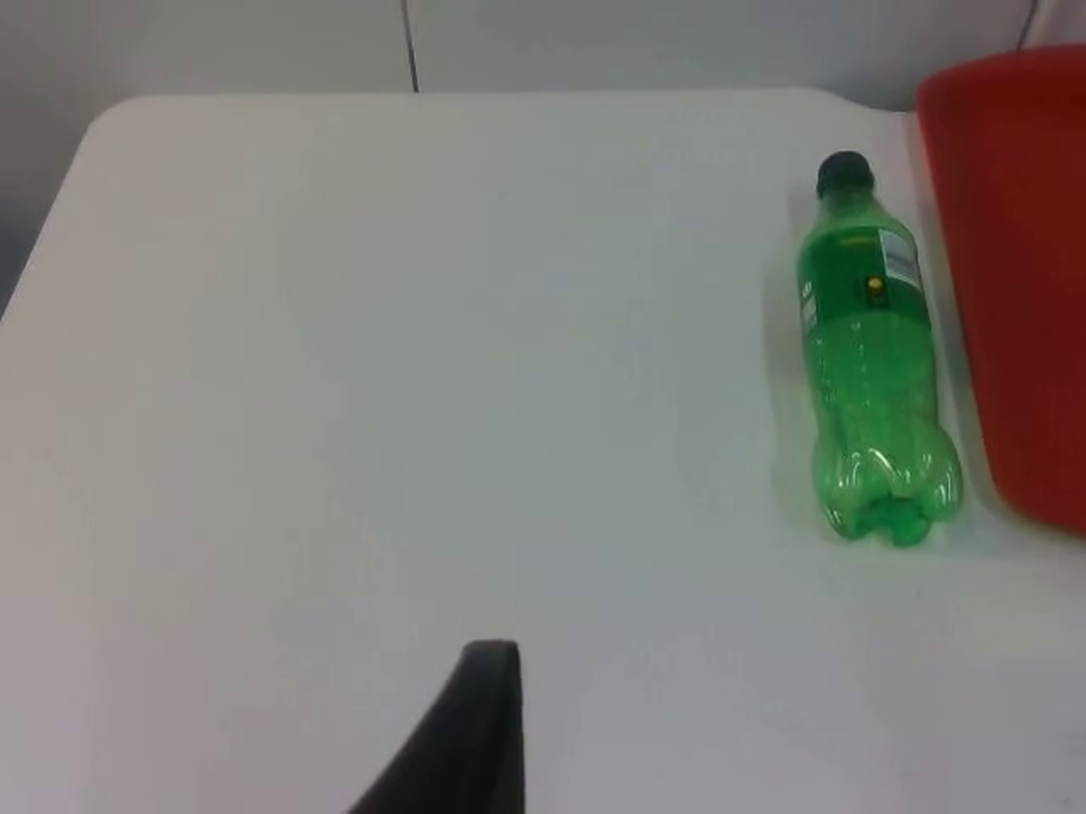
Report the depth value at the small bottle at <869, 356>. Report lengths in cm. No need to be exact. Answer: 48 cm
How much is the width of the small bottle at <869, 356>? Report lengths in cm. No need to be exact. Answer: 6 cm
